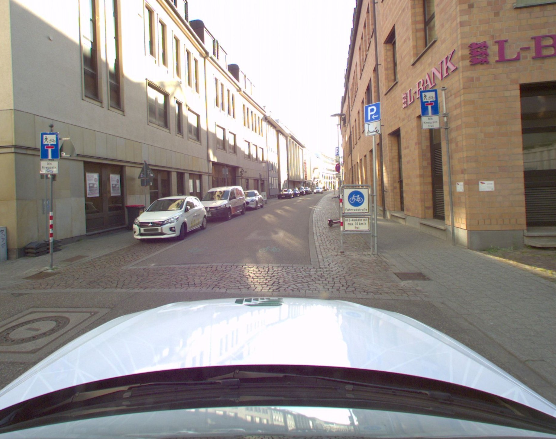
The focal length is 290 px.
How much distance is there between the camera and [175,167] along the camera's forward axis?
1649cm

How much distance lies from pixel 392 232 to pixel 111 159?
10734 mm

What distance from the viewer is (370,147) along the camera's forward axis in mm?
17593

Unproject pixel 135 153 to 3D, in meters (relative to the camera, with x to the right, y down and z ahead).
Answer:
(-6.51, -2.95, 12.60)

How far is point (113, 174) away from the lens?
445 inches

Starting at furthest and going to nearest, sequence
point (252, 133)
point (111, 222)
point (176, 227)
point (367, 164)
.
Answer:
point (252, 133) > point (367, 164) > point (111, 222) > point (176, 227)

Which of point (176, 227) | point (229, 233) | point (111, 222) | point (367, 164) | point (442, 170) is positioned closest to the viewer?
point (442, 170)

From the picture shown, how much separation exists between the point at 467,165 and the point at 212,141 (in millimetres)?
19145

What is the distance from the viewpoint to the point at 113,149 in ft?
36.3

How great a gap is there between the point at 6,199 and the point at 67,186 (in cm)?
176

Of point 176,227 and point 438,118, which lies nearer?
point 438,118

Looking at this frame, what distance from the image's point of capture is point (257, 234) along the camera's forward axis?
9.94 m

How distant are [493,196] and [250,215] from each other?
11849mm

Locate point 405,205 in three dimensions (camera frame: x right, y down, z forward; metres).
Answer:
(4.49, -0.55, 10.92)

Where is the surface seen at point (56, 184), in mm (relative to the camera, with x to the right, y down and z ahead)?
(-6948, -1049, 8553)

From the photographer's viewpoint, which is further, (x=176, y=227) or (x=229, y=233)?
(x=229, y=233)

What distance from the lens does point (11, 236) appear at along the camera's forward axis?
7424 mm

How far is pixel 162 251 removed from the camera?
25.8 ft

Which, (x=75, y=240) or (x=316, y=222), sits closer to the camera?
(x=75, y=240)

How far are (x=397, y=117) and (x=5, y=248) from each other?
42.7 ft

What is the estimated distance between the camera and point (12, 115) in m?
7.08

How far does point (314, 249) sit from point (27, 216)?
7.88m

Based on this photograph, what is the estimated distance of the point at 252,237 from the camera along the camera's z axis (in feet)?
30.7
